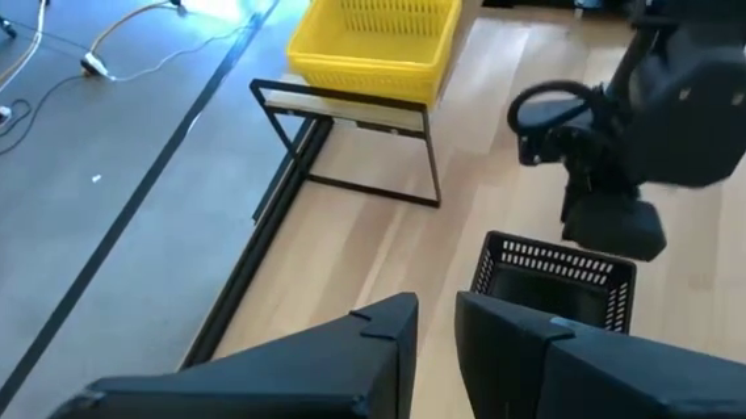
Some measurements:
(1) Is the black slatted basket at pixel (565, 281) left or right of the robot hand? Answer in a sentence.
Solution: From the hand's current position, the black slatted basket at pixel (565, 281) is to the right.
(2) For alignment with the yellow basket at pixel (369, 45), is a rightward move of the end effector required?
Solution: no
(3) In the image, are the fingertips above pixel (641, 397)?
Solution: Yes.
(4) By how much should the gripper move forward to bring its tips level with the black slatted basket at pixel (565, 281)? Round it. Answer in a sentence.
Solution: In the gripper's forward direction, the gap from the tips to the black slatted basket at pixel (565, 281) measures 35 cm.
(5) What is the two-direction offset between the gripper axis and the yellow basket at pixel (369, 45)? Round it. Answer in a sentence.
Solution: Aligning the claw with the yellow basket at pixel (369, 45) in gripper coordinates takes 4 cm left and 10 cm up.
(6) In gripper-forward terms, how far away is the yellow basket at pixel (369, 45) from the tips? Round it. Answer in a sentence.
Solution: Only counting the approach direction, the yellow basket at pixel (369, 45) is forward of the fingertip plane by 43 cm.
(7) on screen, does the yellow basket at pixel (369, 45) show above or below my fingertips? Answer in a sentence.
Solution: The yellow basket at pixel (369, 45) appears above the fingertips in the picture.
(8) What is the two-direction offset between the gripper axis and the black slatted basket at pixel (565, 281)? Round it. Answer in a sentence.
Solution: The sideways and vertical offset from the gripper's axis to the black slatted basket at pixel (565, 281) is 18 cm right and 16 cm down.
